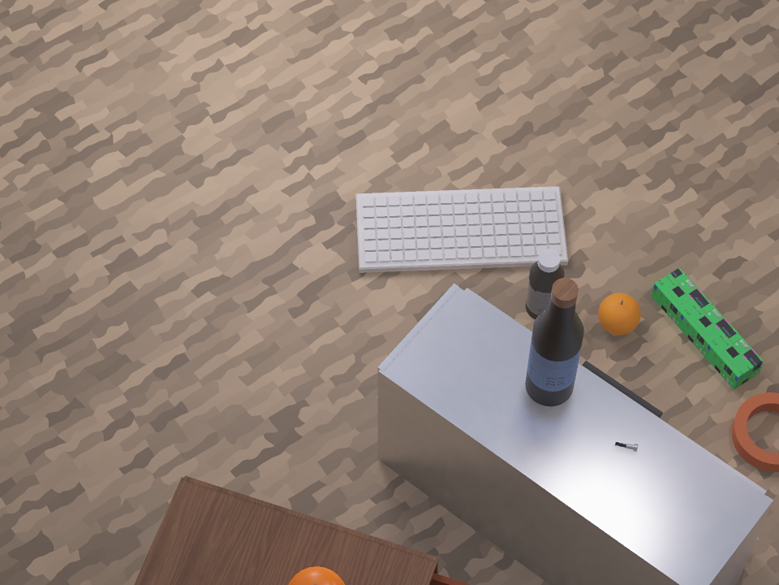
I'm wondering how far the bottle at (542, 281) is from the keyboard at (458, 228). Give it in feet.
0.6
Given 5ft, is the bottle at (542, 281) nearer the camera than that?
no
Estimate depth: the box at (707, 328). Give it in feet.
8.5
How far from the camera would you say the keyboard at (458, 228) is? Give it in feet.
8.9
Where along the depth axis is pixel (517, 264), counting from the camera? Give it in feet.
8.8
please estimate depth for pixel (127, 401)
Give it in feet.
8.5
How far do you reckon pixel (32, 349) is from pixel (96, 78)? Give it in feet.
1.6
